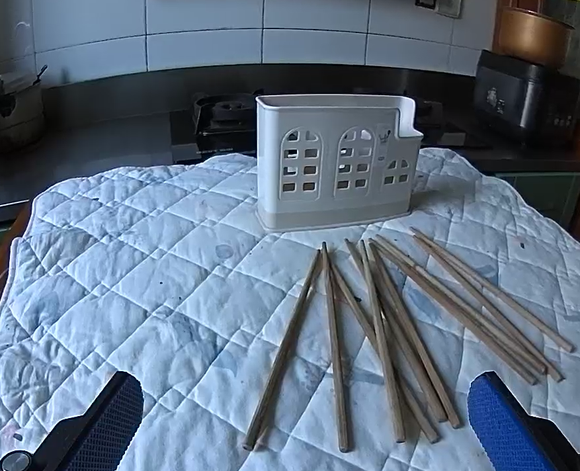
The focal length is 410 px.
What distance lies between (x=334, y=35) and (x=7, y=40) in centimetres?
96.5

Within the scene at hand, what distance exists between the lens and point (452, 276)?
1.304ft

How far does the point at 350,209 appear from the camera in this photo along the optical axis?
473 millimetres

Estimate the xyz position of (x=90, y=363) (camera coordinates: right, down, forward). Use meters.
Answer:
(-0.158, 0.098, 0.283)

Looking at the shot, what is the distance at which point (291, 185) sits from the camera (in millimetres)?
442

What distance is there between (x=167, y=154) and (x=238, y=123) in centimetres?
19.3

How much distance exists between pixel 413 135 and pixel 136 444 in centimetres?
42.3

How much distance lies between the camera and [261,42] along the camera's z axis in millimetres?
1085

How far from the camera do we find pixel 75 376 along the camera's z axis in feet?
0.88

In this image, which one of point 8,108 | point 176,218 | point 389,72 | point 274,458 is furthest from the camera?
point 389,72

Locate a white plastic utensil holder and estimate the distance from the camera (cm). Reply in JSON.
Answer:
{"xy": [334, 161], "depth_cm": 43.6}

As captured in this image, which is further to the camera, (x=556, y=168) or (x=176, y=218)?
(x=556, y=168)

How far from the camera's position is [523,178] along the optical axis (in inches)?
35.06

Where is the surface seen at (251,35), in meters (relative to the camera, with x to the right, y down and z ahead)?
(-0.112, -0.573, 1.066)

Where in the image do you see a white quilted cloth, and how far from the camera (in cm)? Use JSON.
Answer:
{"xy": [182, 296], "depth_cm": 35.8}

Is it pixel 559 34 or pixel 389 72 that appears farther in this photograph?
pixel 389 72

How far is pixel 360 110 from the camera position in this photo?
0.41 meters

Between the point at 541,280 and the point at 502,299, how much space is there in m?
0.07

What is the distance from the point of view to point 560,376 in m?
0.27
